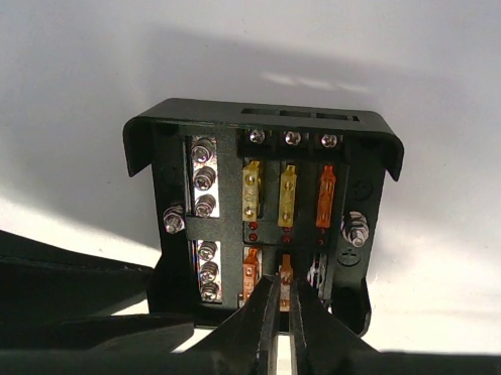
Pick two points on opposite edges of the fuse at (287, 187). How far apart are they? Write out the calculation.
True span ≈ 2.1 cm
Edge pixels: (284, 225), (289, 165)
Span in the image = √((289 - 284)² + (225 - 165)²) = 60 px
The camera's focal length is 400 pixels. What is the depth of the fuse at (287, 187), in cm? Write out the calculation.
Depth = focal length · true span / span in the image = 400 · 2.1 / 60 = 14.0 cm
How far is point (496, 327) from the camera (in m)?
0.195
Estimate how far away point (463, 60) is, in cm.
13.7
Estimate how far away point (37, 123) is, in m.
0.153
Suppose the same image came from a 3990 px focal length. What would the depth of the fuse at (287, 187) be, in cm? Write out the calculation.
Depth = focal length · true span / span in the image = 3990 · 2.1 / 60 = 139.7 cm
